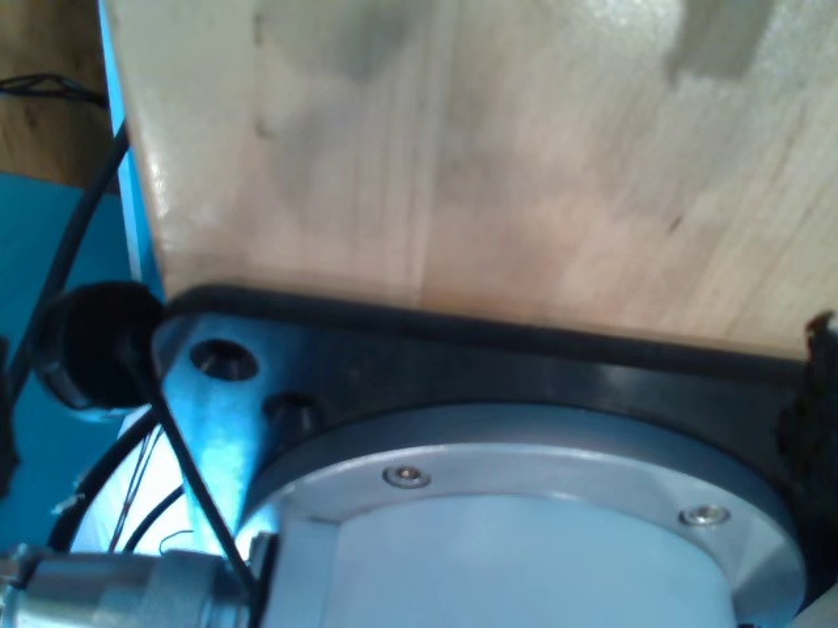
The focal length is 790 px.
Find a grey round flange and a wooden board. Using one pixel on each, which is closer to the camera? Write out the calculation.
Grey round flange: at (644, 471), depth ~ 13.5 cm
Wooden board: at (616, 166), depth ~ 11.0 cm
Compare the depths: 11.0 < 13.5
Closer to the camera: wooden board
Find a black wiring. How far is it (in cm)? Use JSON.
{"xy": [30, 85], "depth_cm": 106.0}
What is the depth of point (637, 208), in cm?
11.5
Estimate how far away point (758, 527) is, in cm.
14.6
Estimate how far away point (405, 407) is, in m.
0.14
